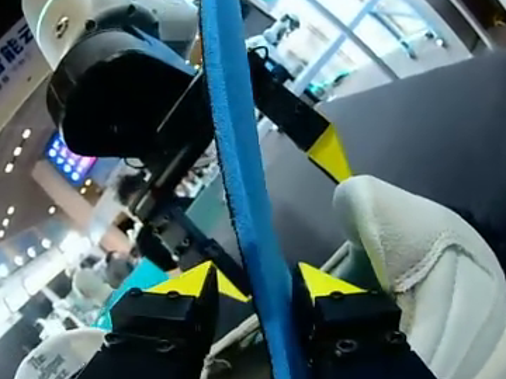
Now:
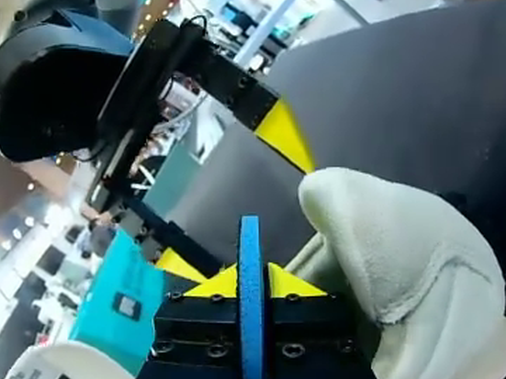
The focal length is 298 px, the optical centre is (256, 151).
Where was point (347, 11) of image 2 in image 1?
[382, 69]
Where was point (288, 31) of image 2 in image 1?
[323, 88]
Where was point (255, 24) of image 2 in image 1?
[291, 78]
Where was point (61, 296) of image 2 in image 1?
[66, 320]
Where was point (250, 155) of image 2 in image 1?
[281, 198]
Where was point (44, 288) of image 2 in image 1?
[50, 309]
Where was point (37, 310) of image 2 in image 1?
[39, 328]
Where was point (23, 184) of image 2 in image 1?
[44, 206]
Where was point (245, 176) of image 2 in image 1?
[274, 217]
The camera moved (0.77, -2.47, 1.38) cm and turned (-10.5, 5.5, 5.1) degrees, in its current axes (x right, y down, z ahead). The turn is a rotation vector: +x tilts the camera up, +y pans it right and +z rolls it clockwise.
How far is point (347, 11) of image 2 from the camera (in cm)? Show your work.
Match in image 1: (382, 69)
Lens distortion: too large to triangulate
Depth by eye ≈ 140.6 cm
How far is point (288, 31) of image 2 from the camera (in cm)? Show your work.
Match in image 1: (323, 88)
Lens distortion: too large to triangulate
Depth by eye ≈ 397.6 cm
